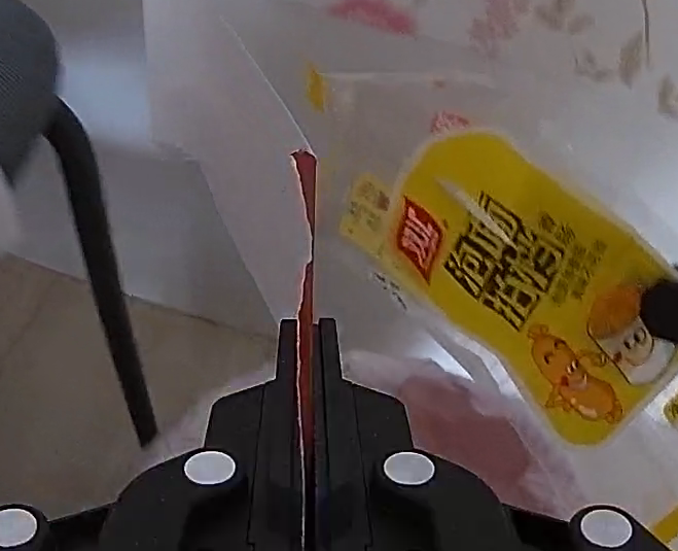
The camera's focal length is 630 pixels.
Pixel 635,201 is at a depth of 0.566 m.
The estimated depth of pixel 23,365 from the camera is 0.651 m.
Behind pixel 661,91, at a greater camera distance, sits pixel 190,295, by 0.255 m.
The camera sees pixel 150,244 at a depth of 0.699 m.
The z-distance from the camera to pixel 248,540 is 0.073 m.
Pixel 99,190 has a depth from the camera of 0.311 m.
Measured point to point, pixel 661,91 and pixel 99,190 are 0.461 m apart.
